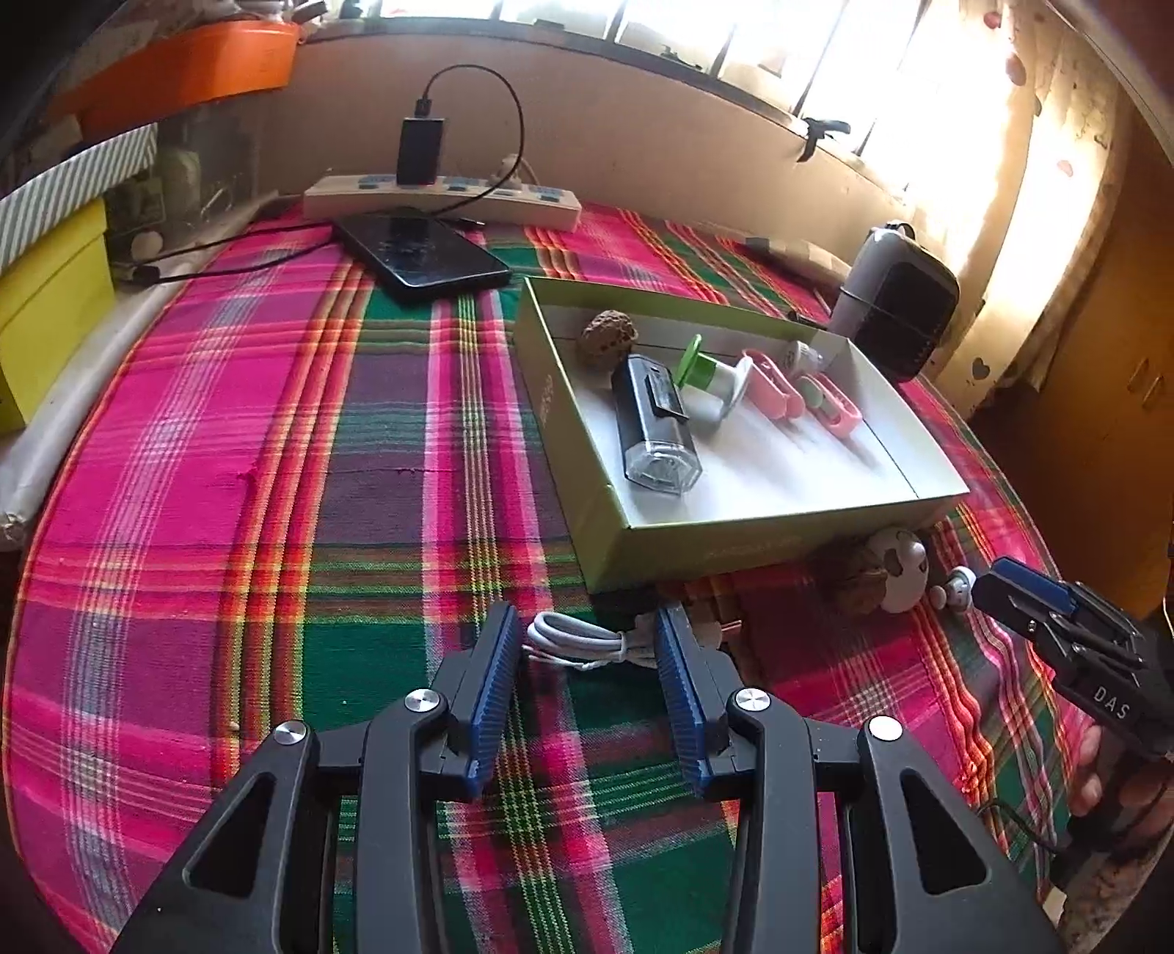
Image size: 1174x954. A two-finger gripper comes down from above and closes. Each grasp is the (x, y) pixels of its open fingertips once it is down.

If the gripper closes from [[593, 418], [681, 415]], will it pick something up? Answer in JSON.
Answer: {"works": true}

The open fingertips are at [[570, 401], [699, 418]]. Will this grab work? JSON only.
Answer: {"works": true}

